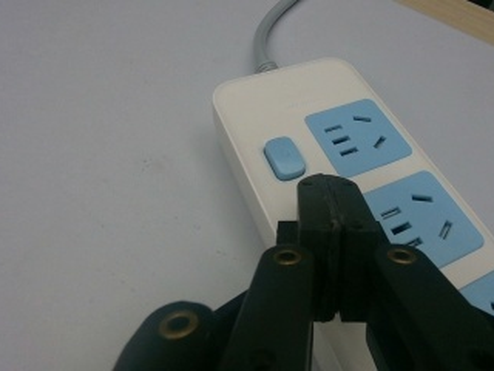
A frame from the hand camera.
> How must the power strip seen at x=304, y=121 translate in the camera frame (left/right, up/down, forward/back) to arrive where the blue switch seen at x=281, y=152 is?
0.009 meters to the left, then 0.014 meters down, then 0.013 meters back.
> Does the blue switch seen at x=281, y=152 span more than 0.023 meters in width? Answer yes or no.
No.
